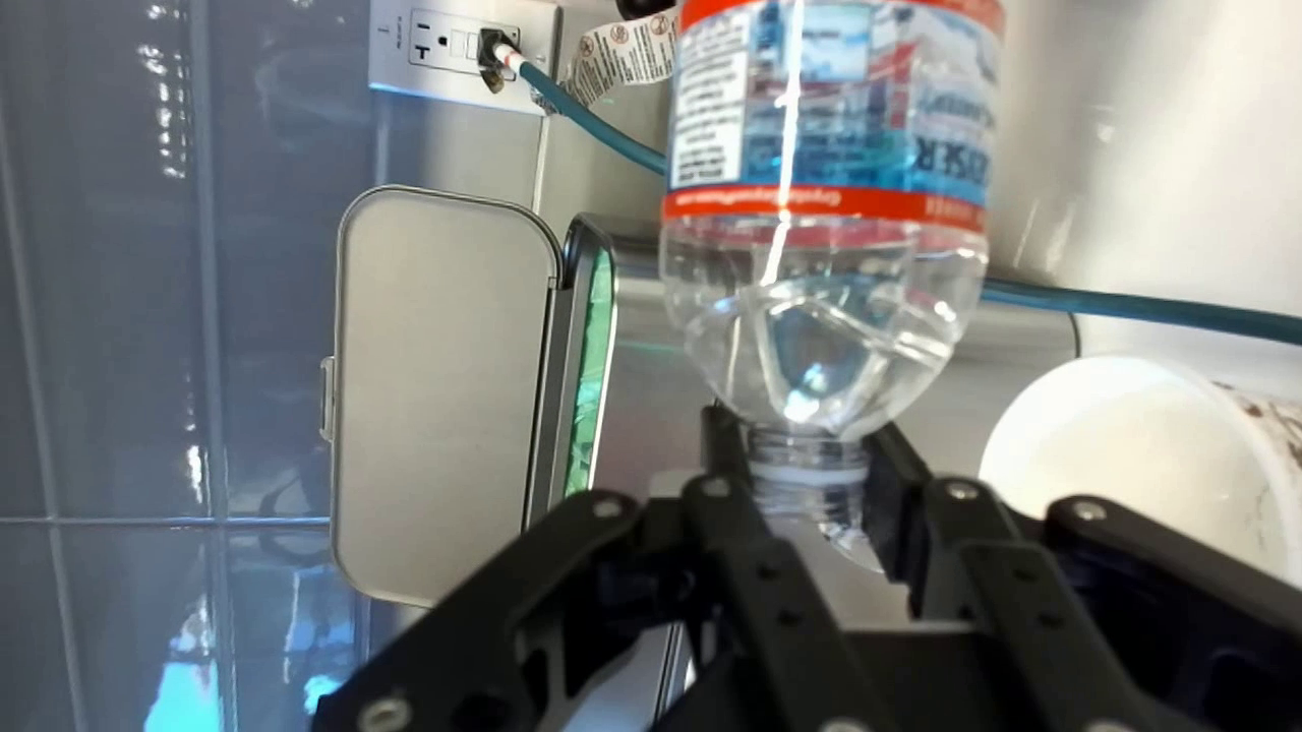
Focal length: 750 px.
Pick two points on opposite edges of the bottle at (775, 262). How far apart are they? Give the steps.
True size: about 6.4 cm
Opposite edges: (660, 254), (982, 277)
Apparent size = sqrt((982 - 660)^2 + (277 - 254)^2) = 323 px
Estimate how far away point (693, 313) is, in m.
0.153
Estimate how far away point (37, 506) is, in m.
0.512
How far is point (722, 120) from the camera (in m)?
0.138
